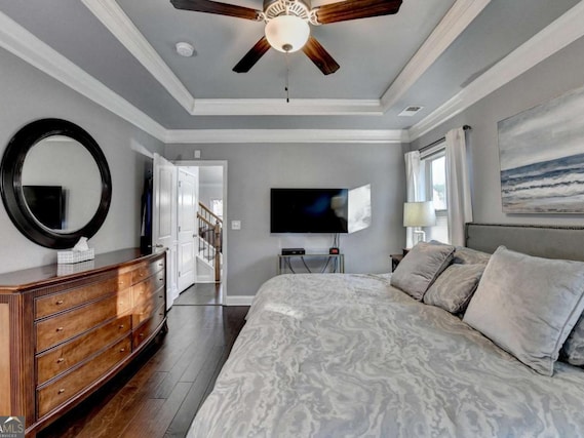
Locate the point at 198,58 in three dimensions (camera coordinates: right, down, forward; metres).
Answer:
(-0.85, -1.45, 2.54)

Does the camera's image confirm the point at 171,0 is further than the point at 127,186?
No

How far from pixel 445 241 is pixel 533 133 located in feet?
5.39

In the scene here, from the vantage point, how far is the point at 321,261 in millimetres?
4200

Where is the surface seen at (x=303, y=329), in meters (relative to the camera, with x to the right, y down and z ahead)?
(0.06, 0.56, 1.43)

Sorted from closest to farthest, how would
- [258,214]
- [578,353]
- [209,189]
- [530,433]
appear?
[530,433] → [578,353] → [258,214] → [209,189]

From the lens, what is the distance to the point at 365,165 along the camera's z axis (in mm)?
4219

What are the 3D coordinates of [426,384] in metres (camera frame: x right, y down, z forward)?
(0.46, 0.57, 0.97)

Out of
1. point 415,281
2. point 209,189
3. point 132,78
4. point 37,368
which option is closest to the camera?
point 37,368

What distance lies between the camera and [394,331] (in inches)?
55.7

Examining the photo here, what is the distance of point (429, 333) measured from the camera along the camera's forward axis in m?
1.39

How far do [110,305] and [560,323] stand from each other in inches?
104

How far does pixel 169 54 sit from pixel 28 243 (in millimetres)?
1890

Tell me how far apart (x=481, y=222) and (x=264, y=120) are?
8.93 ft

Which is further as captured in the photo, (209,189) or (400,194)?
(209,189)

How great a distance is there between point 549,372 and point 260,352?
43.8 inches

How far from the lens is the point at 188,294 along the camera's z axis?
15.5 ft

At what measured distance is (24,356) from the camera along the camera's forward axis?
1468 mm

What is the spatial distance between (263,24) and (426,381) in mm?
2461

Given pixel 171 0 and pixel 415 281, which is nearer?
pixel 171 0

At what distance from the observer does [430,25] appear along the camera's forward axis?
215 cm

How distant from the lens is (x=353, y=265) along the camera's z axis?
13.8 feet

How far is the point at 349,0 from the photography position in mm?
1577
